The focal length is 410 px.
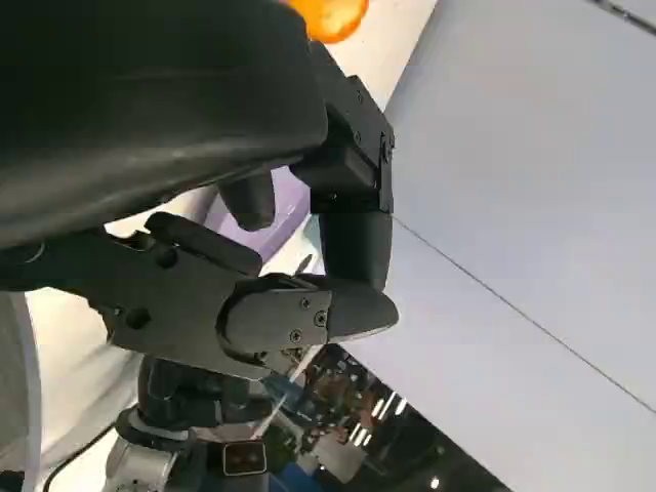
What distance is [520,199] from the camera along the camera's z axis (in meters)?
0.587

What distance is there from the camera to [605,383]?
636 mm

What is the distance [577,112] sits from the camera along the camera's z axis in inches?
19.59

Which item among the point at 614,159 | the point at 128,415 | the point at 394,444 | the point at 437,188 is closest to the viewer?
the point at 128,415

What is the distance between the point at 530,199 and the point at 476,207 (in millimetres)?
81

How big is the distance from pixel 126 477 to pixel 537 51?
63.2 cm

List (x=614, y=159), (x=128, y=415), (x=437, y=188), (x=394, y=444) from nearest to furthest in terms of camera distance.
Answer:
1. (x=128, y=415)
2. (x=614, y=159)
3. (x=437, y=188)
4. (x=394, y=444)

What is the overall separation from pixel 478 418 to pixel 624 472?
9.64 inches

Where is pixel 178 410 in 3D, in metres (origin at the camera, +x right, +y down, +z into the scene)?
(-0.132, 0.139, 0.342)

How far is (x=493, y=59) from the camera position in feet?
1.718

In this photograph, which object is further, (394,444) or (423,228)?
(394,444)

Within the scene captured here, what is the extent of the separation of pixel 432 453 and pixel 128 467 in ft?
8.960

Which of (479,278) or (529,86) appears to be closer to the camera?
(529,86)

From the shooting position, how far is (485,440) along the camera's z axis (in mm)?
828

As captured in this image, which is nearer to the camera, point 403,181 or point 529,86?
point 529,86

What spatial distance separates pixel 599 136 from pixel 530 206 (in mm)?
125

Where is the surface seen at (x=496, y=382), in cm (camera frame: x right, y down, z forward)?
(30.3, 25.2, 74.7)

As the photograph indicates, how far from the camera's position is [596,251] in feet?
1.837

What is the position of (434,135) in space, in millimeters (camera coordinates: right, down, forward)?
(153, -171, 616)

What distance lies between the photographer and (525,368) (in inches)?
27.61

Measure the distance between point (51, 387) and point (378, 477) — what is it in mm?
3161

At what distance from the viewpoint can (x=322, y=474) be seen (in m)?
2.999

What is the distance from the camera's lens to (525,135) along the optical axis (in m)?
0.544
